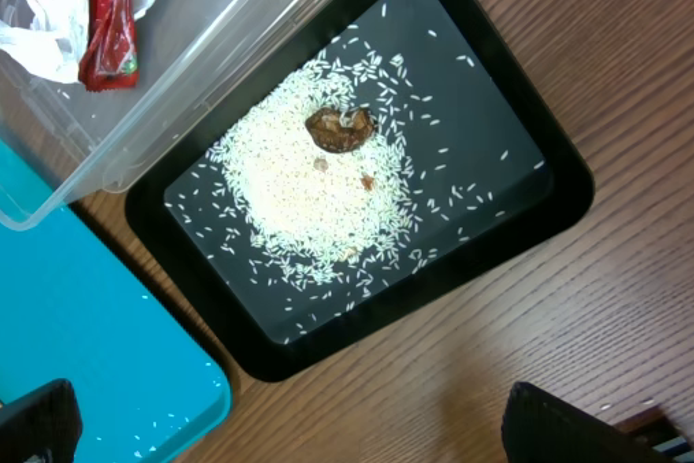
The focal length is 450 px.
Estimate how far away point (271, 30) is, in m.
0.30
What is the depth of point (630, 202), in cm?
27.6
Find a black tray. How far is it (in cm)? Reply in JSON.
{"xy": [260, 317], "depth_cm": 37.8}
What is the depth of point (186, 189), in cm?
35.8
